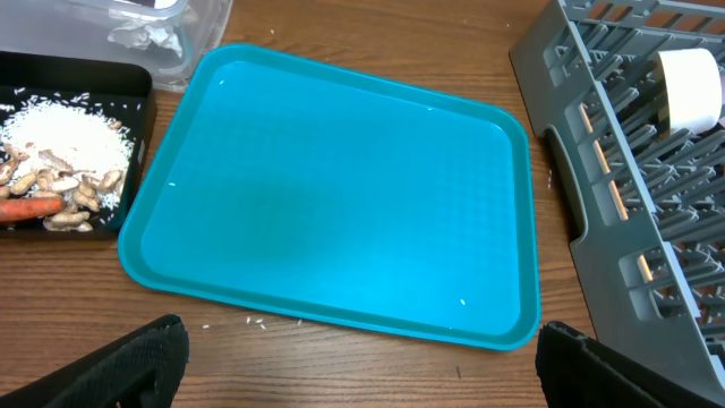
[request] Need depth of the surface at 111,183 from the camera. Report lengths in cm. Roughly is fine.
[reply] 35 cm
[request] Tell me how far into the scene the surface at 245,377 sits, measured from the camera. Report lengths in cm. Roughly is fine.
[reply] 31 cm
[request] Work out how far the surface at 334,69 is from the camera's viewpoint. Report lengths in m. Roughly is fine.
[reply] 0.45 m
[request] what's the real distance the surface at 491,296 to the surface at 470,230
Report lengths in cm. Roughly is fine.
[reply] 7 cm
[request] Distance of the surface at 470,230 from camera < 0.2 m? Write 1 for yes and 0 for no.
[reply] 0
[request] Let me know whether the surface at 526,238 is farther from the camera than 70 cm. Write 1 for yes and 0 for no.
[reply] 0
